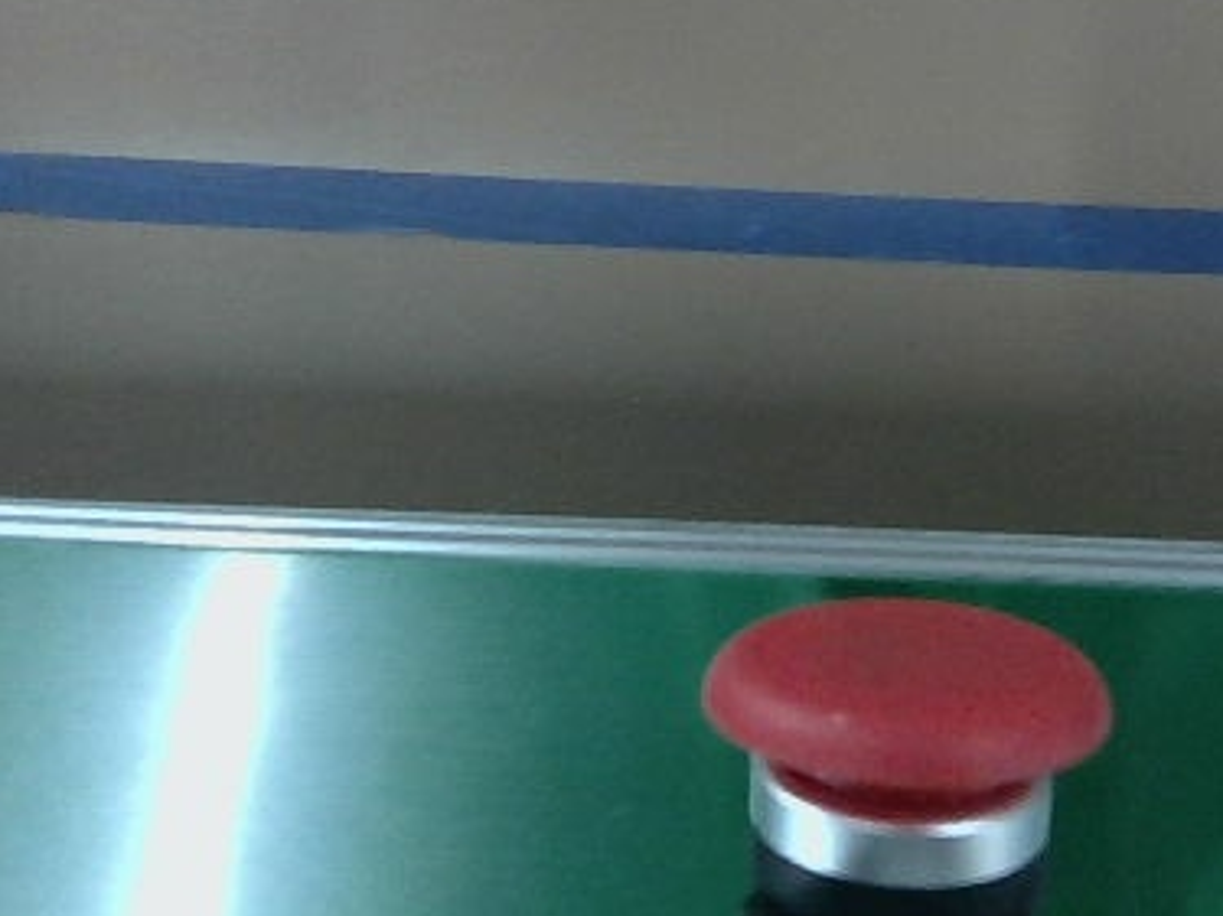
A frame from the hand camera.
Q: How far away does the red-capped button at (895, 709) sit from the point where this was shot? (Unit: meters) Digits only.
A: 0.141
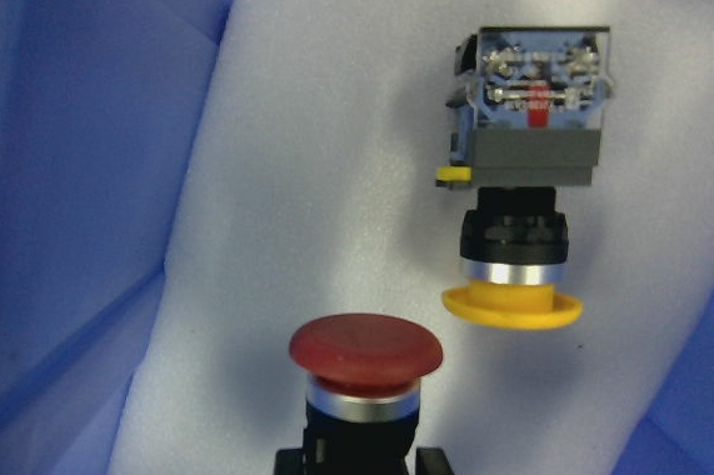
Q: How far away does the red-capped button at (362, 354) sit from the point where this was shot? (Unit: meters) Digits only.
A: 0.140
